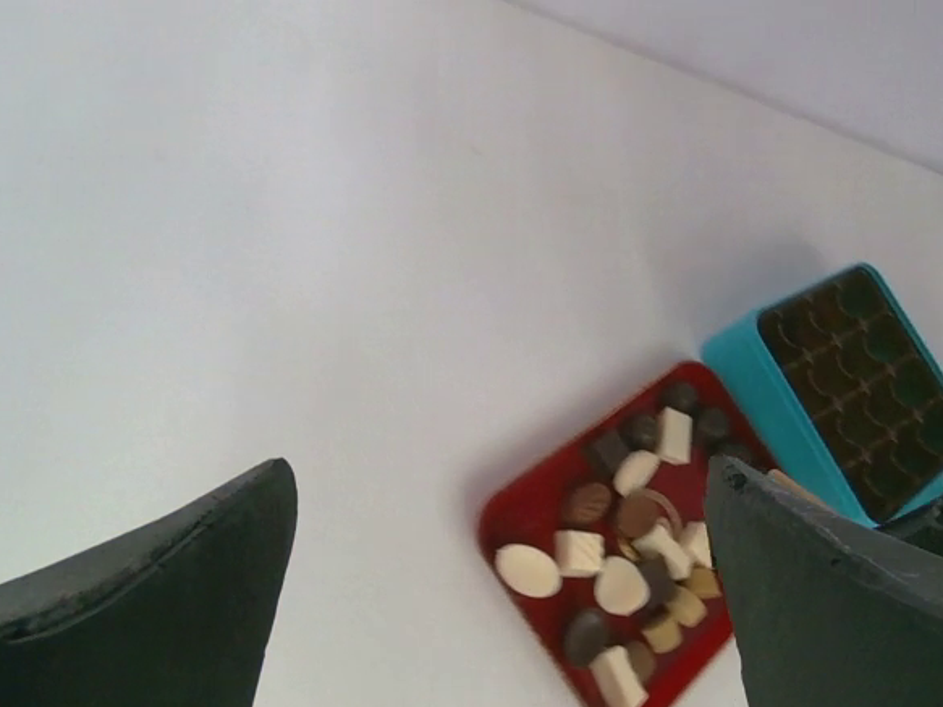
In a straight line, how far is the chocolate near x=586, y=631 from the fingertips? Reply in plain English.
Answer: Approximately 0.287 metres.
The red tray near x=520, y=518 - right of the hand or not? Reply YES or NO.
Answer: YES
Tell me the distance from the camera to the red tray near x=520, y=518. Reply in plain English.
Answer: It's 0.433 metres away.
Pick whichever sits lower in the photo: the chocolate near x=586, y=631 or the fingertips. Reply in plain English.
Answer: The chocolate near x=586, y=631 is lower in the photo.
